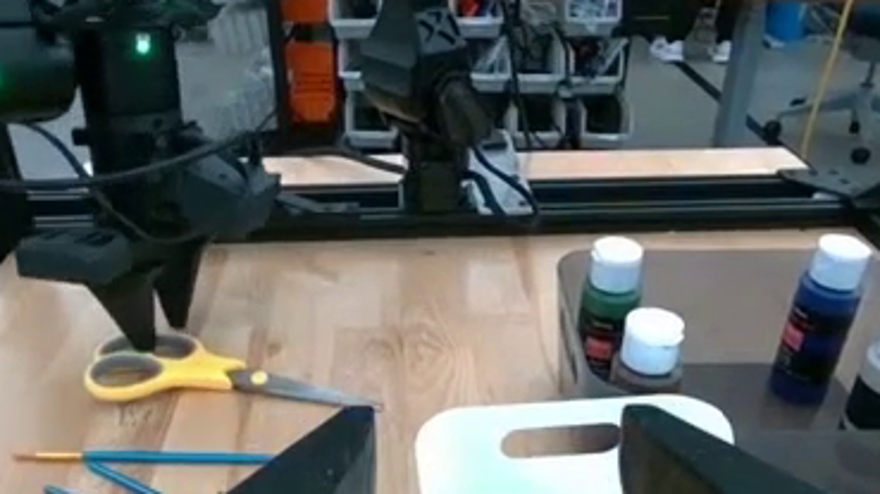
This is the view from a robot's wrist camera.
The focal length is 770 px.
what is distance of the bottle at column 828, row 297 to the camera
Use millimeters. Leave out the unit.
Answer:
433
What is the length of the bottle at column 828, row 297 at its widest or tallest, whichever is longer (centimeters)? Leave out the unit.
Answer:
10.5
